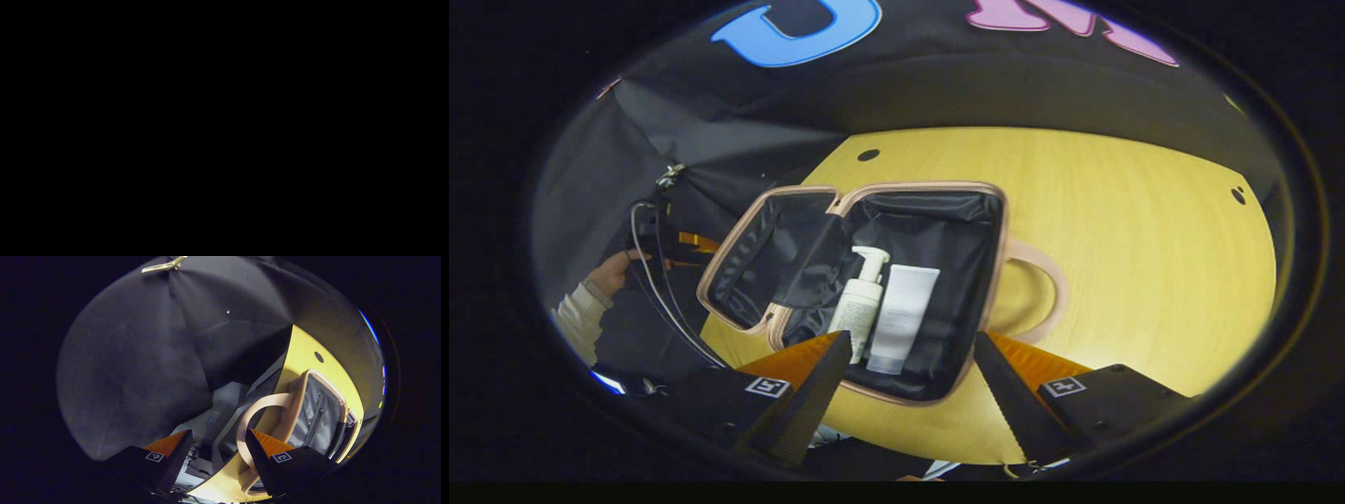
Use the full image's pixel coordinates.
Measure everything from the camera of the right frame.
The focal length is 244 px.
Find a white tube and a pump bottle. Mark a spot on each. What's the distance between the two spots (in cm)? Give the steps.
White tube: at (901, 317), depth ~ 27.8 cm
Pump bottle: at (860, 305), depth ~ 27.8 cm
Difference across the image ~ 5.1 cm
Depth difference = 27.8 - 27.8 = 0.0 cm
Total distance = sqrt(difference across the image**2 + depth difference**2) = sqrt(5.1**2 + 0.0**2) = 5.1 cm
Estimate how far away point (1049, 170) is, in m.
0.336
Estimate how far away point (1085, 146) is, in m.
0.330
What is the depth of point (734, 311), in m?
0.326
